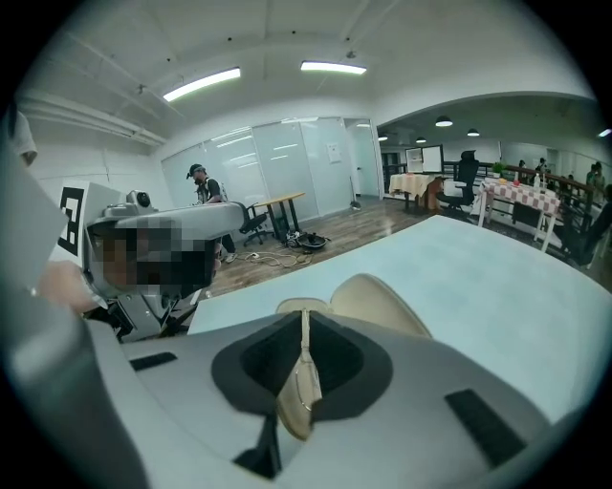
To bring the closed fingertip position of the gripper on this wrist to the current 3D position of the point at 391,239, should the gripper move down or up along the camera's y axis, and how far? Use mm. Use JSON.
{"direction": "up", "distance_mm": 61}

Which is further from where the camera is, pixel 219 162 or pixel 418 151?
pixel 219 162

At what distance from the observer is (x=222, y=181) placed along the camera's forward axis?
2636mm

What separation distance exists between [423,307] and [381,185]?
4362mm

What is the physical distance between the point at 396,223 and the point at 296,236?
1.661 m

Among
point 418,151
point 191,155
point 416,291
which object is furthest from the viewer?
point 191,155

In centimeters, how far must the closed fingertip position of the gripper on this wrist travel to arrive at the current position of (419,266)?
27.1

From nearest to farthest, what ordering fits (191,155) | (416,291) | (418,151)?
(416,291), (418,151), (191,155)

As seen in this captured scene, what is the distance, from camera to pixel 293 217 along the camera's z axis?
2.585 meters

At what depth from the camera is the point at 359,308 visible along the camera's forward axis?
0.546ft

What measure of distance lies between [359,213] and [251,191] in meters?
2.393

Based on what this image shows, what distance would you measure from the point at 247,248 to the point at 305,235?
1.178 meters

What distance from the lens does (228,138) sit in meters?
2.370

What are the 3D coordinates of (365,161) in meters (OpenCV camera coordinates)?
(1.718, -2.289, 3.615)

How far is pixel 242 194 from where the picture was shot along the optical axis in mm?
2838

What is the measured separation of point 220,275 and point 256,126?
2.951 metres

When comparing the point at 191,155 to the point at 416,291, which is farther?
the point at 191,155

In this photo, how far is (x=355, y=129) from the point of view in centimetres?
321.0

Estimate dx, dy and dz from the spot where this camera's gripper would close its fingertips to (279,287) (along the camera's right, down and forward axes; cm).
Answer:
(-4.4, 3.9, 17.4)

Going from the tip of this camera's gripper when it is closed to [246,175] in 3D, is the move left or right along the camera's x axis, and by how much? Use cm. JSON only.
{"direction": "left", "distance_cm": 122.4}

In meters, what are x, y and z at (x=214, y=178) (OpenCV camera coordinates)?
(-1.877, -1.335, 2.566)

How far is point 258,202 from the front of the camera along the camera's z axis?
294.5cm

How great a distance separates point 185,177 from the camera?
2363mm

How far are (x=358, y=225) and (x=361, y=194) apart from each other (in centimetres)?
240.7

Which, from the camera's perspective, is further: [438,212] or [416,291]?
[438,212]

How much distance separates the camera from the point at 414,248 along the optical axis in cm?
29.6

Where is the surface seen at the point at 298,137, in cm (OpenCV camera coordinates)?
(-13.8, -229.1, 272.7)
